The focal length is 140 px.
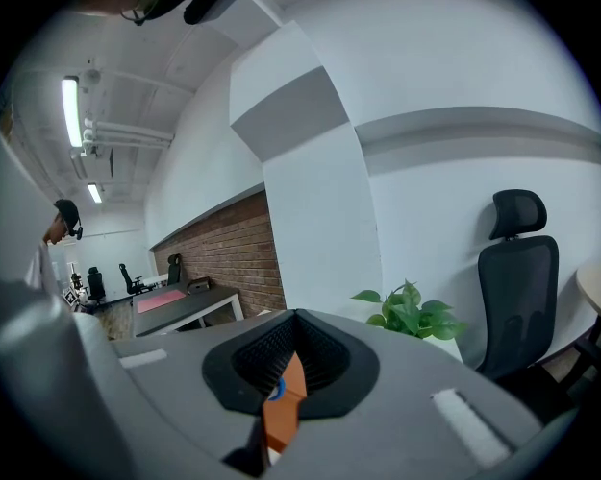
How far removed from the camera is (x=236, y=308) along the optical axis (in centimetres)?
113.7

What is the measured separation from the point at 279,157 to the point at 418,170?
1.911 feet

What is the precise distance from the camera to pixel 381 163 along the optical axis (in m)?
0.53

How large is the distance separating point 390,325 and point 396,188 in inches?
20.10

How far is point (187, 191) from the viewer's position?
3.832ft

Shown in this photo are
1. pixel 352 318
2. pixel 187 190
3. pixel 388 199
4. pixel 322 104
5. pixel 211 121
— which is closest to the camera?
pixel 322 104

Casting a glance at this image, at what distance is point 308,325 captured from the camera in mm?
83

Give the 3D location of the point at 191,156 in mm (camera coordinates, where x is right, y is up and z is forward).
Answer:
(-1053, 806, 1093)

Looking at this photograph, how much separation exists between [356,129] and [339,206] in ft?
0.98

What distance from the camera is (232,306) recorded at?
49.09 inches

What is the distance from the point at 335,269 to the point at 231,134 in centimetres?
102.1

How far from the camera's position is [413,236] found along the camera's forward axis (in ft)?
1.68

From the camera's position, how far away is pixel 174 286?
1.39 m

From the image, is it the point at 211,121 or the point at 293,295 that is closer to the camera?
the point at 293,295

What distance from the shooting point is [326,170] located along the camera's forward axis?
1.549 feet

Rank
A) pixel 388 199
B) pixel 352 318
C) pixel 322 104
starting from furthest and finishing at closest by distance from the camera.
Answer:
pixel 388 199, pixel 352 318, pixel 322 104

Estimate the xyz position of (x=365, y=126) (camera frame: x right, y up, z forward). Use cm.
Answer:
(23.3, 40.4, 41.0)

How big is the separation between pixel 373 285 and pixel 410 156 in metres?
0.54

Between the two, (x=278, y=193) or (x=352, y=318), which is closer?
(x=352, y=318)

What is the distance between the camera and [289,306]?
2.096 ft

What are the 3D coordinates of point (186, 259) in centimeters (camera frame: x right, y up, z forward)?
(-163.1, -28.5, 174.6)

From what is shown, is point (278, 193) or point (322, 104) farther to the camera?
point (278, 193)

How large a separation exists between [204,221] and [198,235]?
242 mm
